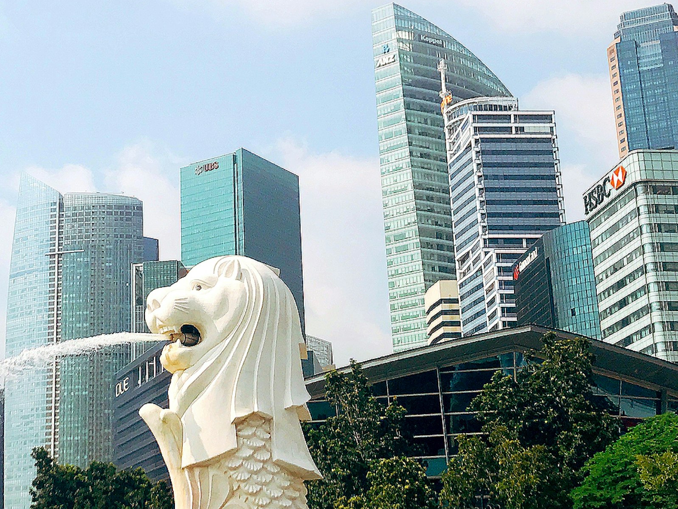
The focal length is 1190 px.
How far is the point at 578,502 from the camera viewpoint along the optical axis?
39101mm

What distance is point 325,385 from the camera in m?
46.3

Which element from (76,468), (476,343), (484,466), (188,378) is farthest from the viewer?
(476,343)

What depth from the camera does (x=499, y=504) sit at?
123ft

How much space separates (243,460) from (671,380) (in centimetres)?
4825

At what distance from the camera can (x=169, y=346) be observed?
19.0m

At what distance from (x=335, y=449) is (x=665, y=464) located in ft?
37.1

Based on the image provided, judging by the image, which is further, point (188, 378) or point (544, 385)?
point (544, 385)

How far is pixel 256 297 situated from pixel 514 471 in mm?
19147

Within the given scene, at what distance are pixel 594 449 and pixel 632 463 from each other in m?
1.94

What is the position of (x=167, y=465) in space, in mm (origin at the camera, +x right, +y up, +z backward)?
(-2540, -3131, -17388)

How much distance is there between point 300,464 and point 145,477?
1182 inches

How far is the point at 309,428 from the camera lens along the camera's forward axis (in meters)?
46.8

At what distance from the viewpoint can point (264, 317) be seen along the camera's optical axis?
62.0 ft

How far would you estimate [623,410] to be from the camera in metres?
61.9

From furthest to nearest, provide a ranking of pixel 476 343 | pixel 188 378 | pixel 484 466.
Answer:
pixel 476 343 > pixel 484 466 > pixel 188 378

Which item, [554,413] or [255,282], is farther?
[554,413]

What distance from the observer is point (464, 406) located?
5993 cm

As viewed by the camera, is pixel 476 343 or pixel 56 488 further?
pixel 476 343

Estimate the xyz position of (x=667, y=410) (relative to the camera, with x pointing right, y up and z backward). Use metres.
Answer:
(15.49, -7.50, -59.20)

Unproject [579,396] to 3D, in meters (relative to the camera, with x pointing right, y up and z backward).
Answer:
(8.43, -5.09, -43.69)

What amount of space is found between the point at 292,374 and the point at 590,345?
140 feet

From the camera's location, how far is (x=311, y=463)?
18.8 m
